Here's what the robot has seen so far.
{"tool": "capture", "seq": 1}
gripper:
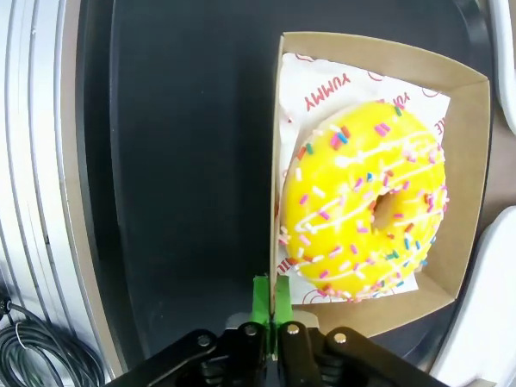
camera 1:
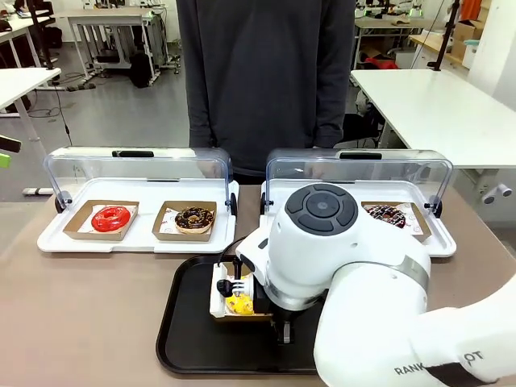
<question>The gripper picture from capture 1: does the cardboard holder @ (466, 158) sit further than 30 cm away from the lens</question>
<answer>no</answer>
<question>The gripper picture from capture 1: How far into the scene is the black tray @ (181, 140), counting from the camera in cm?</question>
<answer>14.2 cm</answer>
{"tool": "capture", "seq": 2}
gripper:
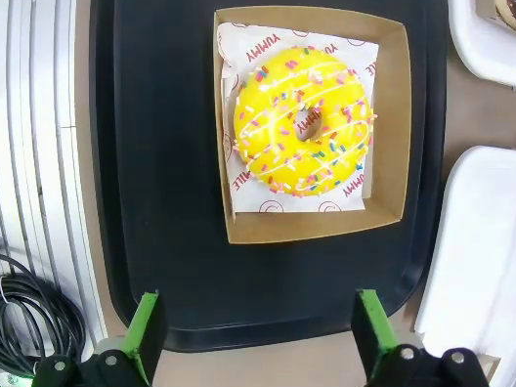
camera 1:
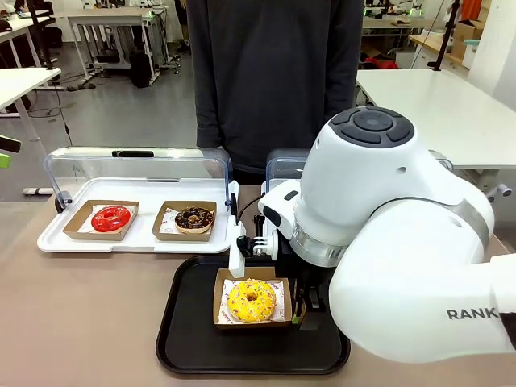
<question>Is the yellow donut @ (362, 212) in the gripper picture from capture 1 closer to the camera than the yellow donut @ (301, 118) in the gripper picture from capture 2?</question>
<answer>yes</answer>
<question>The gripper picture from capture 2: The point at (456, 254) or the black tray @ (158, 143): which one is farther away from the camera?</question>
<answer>the point at (456, 254)</answer>
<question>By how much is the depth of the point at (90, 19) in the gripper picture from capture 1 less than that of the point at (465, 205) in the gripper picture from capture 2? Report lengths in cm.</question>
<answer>17.1 cm</answer>
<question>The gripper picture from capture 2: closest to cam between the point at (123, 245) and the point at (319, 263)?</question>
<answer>the point at (123, 245)</answer>
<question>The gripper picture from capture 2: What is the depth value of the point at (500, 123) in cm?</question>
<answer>29.2 cm</answer>
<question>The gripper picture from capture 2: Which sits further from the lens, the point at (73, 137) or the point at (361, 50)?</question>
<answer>the point at (73, 137)</answer>
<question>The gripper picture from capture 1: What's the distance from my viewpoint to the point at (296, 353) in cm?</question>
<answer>8.4 cm</answer>
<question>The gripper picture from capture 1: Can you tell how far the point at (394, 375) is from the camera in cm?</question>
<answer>7.2 cm</answer>
